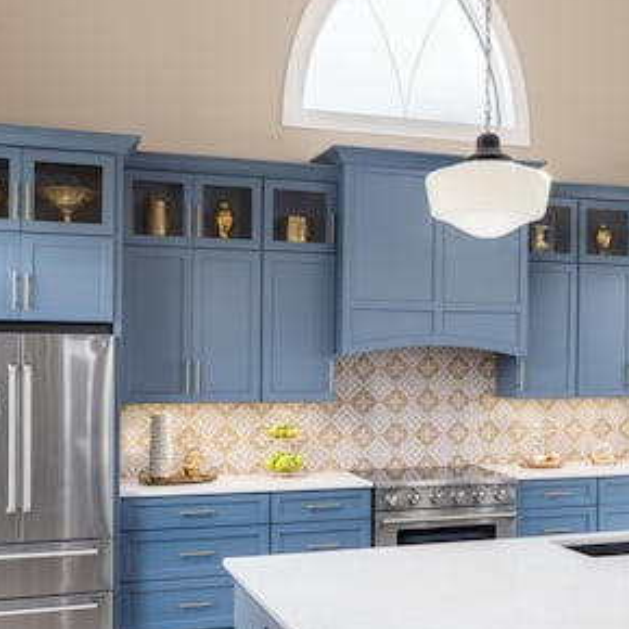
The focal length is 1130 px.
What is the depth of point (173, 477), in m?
5.742
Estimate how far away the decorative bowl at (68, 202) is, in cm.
525.8
